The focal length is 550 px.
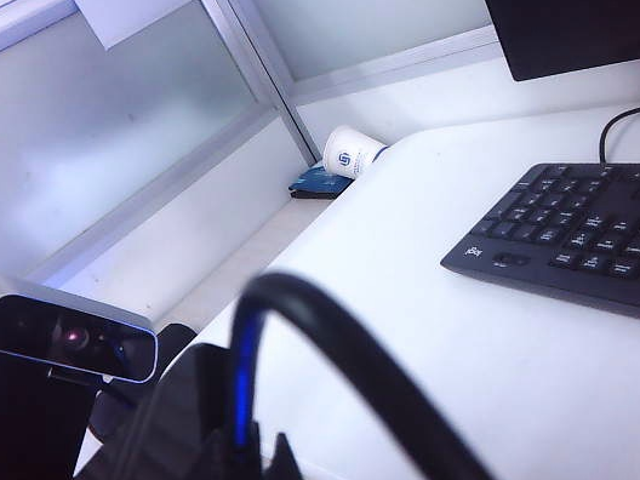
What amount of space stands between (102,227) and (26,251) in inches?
3.69

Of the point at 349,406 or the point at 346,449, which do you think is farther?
the point at 349,406

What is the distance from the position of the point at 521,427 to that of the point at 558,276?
106 millimetres

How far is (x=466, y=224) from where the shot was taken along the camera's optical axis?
49.9cm

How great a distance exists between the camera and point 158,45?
2.470ft

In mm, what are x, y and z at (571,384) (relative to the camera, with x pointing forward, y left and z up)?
(319, -142, -82)

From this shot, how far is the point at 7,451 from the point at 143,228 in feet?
1.849

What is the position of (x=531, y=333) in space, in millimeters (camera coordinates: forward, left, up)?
(362, -136, -60)

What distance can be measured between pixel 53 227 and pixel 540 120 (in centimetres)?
59.2

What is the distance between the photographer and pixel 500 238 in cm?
42.9

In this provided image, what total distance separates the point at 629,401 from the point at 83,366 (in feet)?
0.879

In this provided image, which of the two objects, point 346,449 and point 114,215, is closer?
point 346,449

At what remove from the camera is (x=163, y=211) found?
0.759m

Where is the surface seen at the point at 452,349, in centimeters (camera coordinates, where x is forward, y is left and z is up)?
(38.3, -9.1, -7.5)

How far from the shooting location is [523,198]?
0.457 metres

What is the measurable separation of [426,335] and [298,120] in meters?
0.559

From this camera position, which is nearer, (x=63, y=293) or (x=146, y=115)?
(x=63, y=293)

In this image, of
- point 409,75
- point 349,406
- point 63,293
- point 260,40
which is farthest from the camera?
point 260,40

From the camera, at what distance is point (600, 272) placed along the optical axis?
0.349 metres

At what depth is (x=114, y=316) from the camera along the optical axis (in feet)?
0.738

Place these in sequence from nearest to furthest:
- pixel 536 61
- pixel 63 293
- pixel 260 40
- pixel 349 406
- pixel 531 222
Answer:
pixel 63 293
pixel 349 406
pixel 531 222
pixel 536 61
pixel 260 40

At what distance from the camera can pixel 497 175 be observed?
54.3 centimetres

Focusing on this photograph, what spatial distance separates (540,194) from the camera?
17.54 inches
